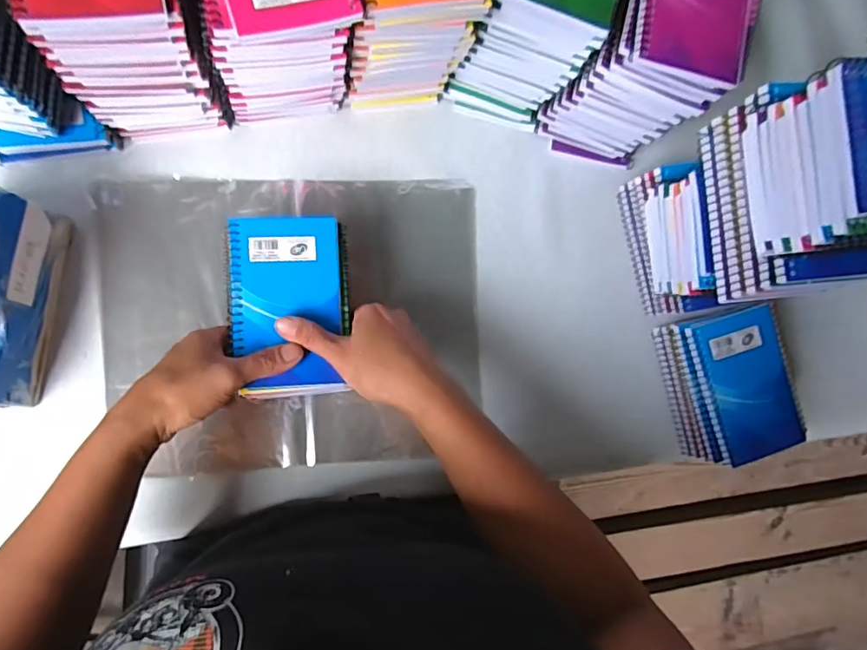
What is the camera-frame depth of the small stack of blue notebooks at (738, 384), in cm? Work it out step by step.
Edges: (709, 313), (750, 463)
Actual span across the line of sight ≈ 14.8 cm
Span in the image = √((750 - 709)² + (463 - 313)²) = 156 px
Focal length ≈ 500 px
Depth = focal length · actual span / span in the image = 500 · 14.8 / 156 = 47.4 cm
